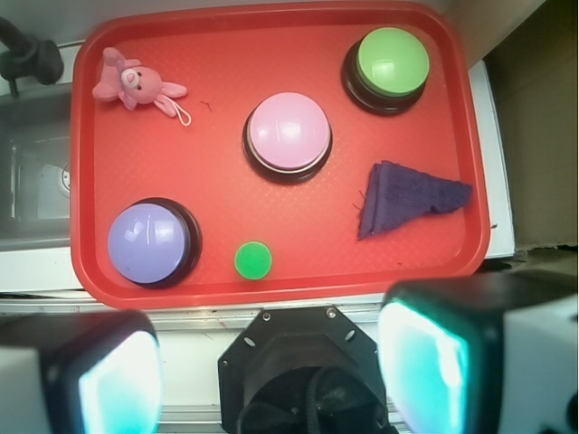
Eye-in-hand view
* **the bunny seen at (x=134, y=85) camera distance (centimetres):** 27
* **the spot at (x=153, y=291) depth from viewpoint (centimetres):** 28
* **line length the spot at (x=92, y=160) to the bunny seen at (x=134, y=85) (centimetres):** 9
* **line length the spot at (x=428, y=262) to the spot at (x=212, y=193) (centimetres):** 23
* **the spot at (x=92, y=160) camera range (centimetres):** 29
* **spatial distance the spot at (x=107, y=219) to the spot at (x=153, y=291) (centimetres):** 9
